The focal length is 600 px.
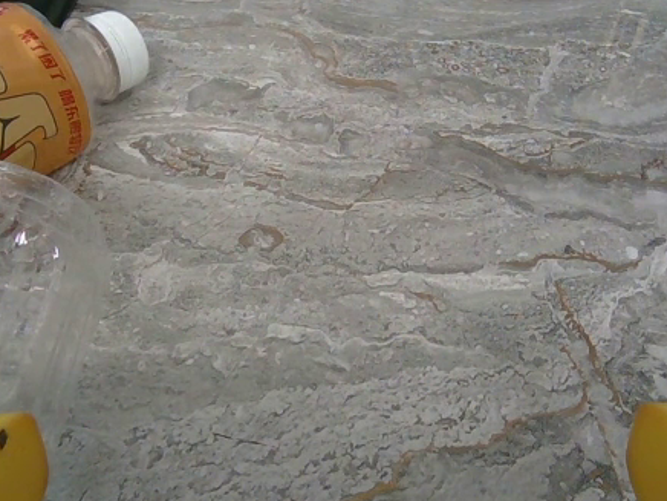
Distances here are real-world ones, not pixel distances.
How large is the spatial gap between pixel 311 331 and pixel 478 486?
0.061 m

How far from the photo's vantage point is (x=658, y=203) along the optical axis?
213 millimetres

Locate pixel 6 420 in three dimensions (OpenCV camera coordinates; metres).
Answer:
(-0.048, 0.025, 0.088)

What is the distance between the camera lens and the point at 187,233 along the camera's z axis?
20.0cm

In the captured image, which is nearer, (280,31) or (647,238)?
(647,238)

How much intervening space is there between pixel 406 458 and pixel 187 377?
0.208ft

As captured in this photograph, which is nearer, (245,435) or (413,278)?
(245,435)

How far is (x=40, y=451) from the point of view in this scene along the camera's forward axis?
9.6cm

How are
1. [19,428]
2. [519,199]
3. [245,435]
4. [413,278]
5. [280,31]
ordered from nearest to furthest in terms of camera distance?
[19,428] → [245,435] → [413,278] → [519,199] → [280,31]

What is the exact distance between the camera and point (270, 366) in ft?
0.565

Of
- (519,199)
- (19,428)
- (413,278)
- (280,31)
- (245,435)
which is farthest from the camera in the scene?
(280,31)

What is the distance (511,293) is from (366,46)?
13.8cm

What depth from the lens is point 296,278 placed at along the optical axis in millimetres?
190

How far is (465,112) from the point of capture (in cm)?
24.1

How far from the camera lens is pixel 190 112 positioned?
0.237m

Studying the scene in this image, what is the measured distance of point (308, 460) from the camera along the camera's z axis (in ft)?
0.515

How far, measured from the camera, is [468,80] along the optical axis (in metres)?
0.254

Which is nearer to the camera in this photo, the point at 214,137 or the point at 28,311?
the point at 28,311

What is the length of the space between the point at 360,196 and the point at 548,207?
6.7cm

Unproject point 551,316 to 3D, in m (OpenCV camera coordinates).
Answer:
(0.067, 0.020, 0.184)

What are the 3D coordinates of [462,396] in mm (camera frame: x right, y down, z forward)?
(36, 40, 168)

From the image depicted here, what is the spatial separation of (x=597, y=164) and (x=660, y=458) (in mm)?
159

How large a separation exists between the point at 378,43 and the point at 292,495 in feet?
0.645
